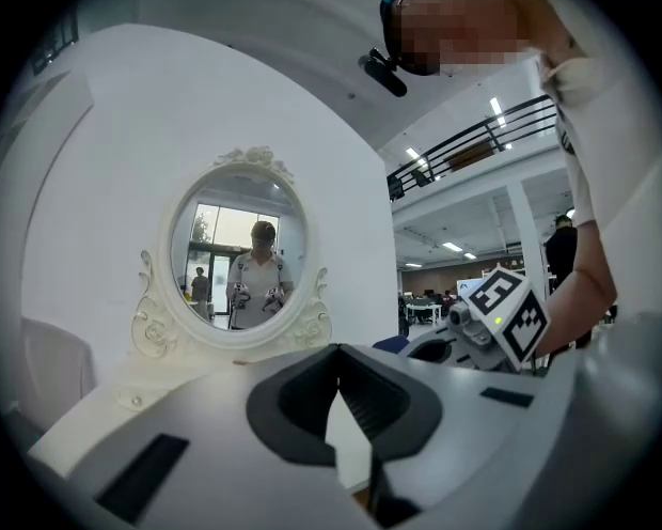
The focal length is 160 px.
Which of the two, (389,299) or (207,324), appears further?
(389,299)

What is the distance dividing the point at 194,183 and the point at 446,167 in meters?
3.426

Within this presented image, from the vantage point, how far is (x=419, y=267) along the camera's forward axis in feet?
17.917

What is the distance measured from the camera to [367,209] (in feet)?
2.719

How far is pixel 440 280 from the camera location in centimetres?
504.1

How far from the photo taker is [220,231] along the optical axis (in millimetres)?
459

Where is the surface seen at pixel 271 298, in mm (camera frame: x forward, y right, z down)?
(512, -197, 112)

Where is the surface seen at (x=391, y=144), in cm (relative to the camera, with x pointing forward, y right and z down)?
(359.4, 162.1, -326.5)

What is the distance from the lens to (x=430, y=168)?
2.372 m

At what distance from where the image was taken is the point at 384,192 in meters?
0.969

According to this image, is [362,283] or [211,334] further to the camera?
[362,283]

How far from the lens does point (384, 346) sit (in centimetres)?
75.7

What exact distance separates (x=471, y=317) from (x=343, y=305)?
1.727 ft

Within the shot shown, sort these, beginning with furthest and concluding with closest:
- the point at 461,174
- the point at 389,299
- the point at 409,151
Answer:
the point at 409,151 → the point at 461,174 → the point at 389,299

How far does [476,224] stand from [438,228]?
0.888 m

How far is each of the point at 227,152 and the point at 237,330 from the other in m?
0.604

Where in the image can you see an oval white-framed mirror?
[240,262]

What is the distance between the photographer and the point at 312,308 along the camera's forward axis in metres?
0.562
